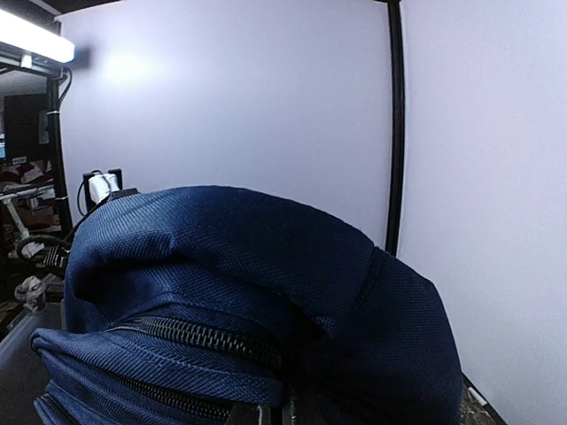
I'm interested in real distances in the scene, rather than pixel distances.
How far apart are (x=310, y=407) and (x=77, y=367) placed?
3.63 inches

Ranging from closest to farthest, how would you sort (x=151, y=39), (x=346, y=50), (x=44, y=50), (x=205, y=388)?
1. (x=205, y=388)
2. (x=44, y=50)
3. (x=151, y=39)
4. (x=346, y=50)

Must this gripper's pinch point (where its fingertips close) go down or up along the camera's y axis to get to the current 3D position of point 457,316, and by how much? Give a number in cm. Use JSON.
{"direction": "down", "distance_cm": 19.6}

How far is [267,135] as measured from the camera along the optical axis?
809 mm

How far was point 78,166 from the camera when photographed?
74.7 cm

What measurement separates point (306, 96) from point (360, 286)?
78.1 centimetres

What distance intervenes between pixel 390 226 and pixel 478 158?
41.8 centimetres

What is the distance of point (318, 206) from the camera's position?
88.3 centimetres

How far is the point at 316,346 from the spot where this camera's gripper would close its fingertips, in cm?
1.5

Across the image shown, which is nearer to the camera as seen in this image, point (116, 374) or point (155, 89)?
point (116, 374)

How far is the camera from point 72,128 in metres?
0.716

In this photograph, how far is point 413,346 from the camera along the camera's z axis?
92mm

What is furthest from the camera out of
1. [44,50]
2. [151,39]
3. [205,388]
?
[151,39]

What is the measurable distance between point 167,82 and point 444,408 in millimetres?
849

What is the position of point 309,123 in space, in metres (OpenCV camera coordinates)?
(0.095, -0.250, 0.816)

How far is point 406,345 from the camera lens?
9.2cm

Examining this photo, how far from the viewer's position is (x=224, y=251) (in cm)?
8.7

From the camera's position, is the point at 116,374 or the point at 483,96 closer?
the point at 116,374

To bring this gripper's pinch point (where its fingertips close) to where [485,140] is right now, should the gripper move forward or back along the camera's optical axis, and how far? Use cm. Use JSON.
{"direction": "forward", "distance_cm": 41.6}

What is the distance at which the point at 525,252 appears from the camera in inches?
16.51

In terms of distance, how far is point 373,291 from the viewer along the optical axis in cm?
9.7

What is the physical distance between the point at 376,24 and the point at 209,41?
493 millimetres

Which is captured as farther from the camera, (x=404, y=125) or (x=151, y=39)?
(x=404, y=125)

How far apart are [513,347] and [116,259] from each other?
0.660 meters

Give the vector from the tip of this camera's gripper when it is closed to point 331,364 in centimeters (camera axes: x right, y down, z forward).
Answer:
(1.9, 0.0, 0.2)

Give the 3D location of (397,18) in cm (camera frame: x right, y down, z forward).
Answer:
(36.8, -59.0, 73.7)

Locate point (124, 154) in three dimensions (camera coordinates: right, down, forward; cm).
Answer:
(-41.9, -16.3, 76.2)
